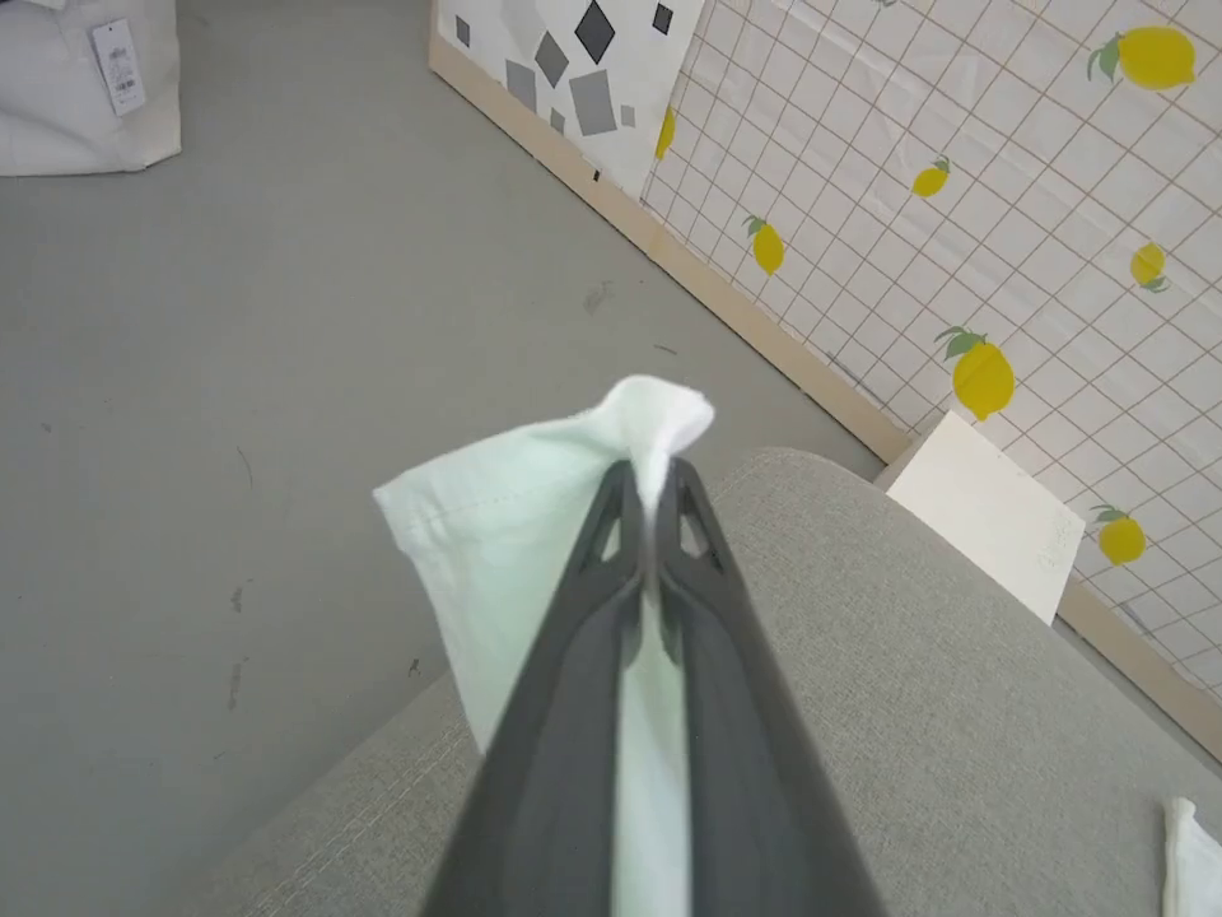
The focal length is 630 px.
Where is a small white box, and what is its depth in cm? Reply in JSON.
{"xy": [954, 479], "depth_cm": 77.5}
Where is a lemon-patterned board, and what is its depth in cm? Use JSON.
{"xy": [1072, 218], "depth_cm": 66.2}
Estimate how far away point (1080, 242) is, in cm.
66.9
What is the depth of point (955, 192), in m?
0.730
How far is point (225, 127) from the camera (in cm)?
102.7
